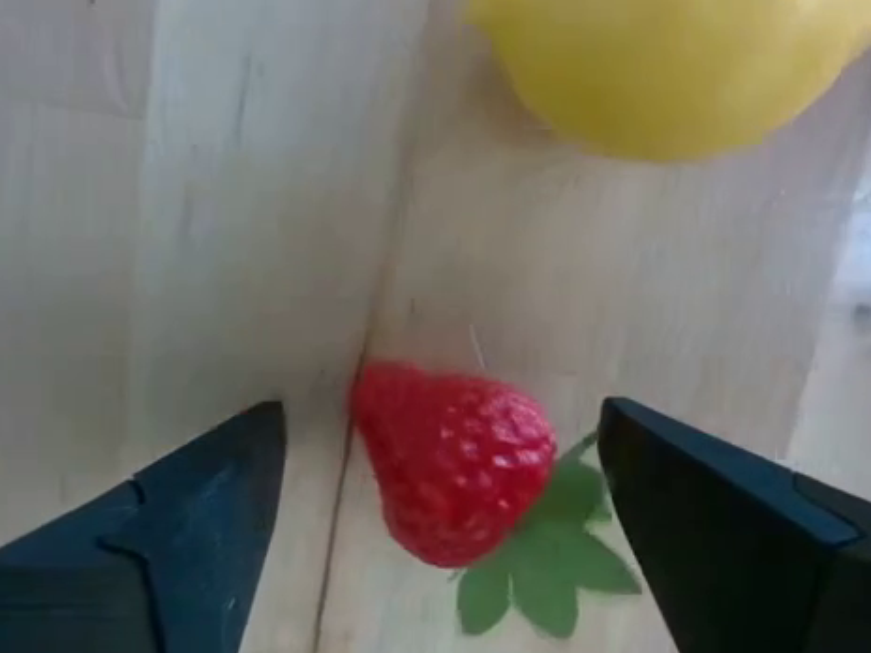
If this image had been mistakenly mirrored left-to-right, on which side of the red strawberry at (458, 434) would the lemon appear, left or right? -> left
If a vertical line swept across the image from left to right, which would it hit last: the lemon or the red strawberry at (458, 434)? -> the lemon
Scanning the photo from top to bottom, do you reach the red strawberry at (458, 434) before the lemon? -> no
In pixel coordinates with the origin at the top-left and y increasing downward, which has the larger y value: the red strawberry at (458, 434) or the lemon? -> the red strawberry
